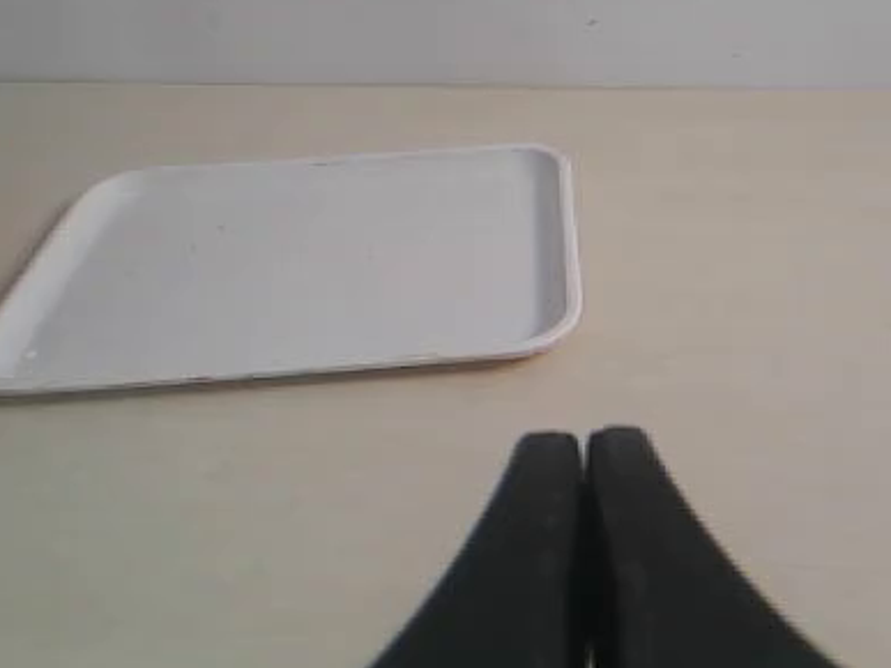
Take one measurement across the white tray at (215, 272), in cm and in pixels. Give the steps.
Physical size: about 26.3 cm
Opposite edges: (15, 286), (573, 246)
Size in pixels = sqrt((573 - 15)^2 + (286 - 246)^2) = 559 px
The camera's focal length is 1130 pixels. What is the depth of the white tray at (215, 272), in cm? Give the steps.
Distance = focal length * physical size / size in pixels = 1130 * 26.3 / 559 = 53.2 cm
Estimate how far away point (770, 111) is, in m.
0.679
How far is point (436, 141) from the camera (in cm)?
67.3
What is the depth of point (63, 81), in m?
0.795
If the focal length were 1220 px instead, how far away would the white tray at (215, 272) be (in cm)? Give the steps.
Distance = focal length * physical size / size in pixels = 1220 * 26.3 / 559 = 57.4 cm
